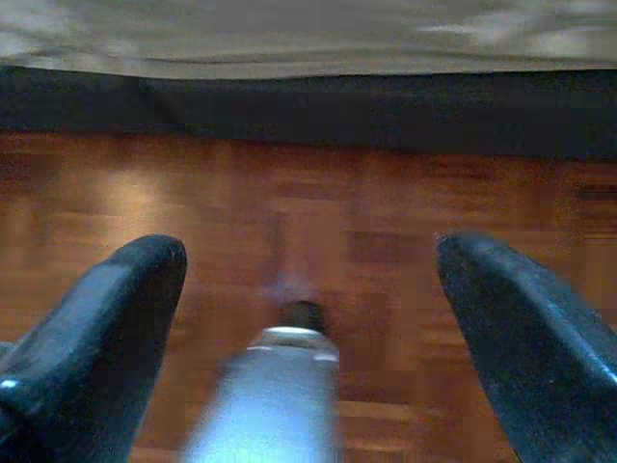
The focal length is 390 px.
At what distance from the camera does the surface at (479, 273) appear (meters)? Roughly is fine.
about 0.08 metres

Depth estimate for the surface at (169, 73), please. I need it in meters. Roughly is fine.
about 0.43 metres

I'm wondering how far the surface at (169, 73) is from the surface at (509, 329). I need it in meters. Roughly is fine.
about 0.45 metres

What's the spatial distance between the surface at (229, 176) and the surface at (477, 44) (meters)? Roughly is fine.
about 0.45 metres

